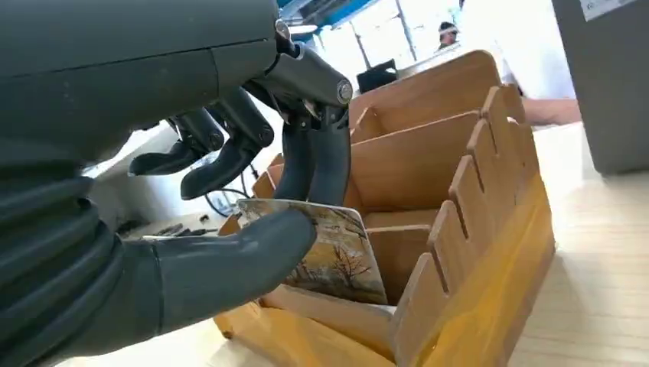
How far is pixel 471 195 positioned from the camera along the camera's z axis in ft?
0.444

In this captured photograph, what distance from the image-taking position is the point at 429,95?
0.756ft

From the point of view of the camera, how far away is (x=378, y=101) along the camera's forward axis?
0.835 feet
